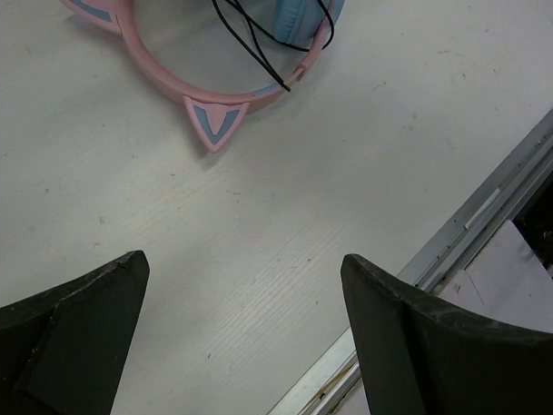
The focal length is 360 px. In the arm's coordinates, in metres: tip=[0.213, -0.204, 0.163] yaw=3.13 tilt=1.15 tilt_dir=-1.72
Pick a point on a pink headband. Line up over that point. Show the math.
Pink headband: at (153, 68)
Spot straight below the gripper: (195, 284)
Offset right in the image ≈ -0.047 m
Offset up in the image ≈ 0.168 m
Image right, in the arm's axes = (cos(yaw), sin(yaw)) = (cos(3.13), sin(3.13)) = (-1.000, 0.012)
Image up, in the arm's axes = (-sin(yaw), cos(yaw)) = (-0.012, -1.000)
Move = offset right * image right + offset up * image up = -0.047 * (-1.000, 0.012) + 0.168 * (-0.012, -1.000) = (0.045, -0.169) m
Target = tip + move = (0.213, -0.204) + (0.045, -0.169) = (0.258, -0.373) m
Length of the move = sqrt(0.045^2 + (-0.169)^2) = 0.175 m
Lined up before moving (within 0.02 m)? 0.175 >= 0.02, so no
